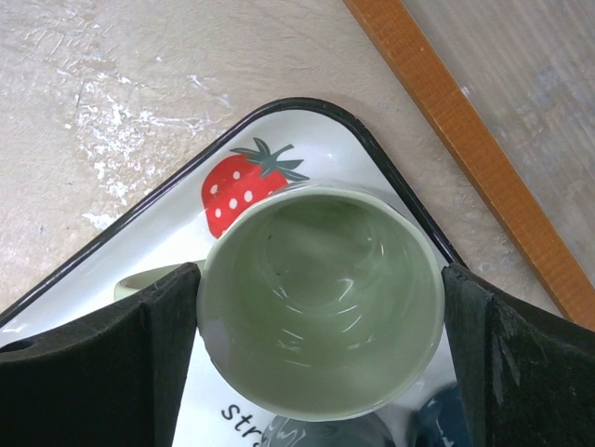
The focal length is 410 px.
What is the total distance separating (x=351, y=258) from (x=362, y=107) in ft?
0.28

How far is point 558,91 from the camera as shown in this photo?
0.21 m

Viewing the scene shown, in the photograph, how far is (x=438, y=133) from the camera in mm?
199

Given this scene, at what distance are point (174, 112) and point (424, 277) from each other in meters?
0.16

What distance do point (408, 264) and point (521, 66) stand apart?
13.4 centimetres

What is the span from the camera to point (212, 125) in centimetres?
22.4

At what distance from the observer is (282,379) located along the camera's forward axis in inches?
6.01

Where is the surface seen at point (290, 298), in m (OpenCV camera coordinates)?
(-0.003, 0.034, 0.184)

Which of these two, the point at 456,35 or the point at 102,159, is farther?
the point at 102,159

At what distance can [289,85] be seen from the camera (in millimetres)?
219

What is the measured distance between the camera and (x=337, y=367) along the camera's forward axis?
15.9 cm

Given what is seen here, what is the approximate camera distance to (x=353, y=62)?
0.705 feet

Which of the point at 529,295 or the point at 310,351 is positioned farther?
the point at 529,295

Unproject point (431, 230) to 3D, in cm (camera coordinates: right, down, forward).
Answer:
(7.2, 0.4, 21.0)

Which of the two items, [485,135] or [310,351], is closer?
[310,351]

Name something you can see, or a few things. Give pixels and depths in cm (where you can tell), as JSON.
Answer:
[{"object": "purple-grey cup", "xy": [324, 433]}, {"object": "dark blue cup", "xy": [435, 419], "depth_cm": 21.8}, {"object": "pale green cup", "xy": [321, 306], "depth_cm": 18.2}, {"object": "strawberry tray", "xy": [110, 278], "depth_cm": 23.5}]

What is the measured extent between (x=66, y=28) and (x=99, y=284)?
138mm

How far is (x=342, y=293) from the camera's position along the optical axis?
0.18 meters
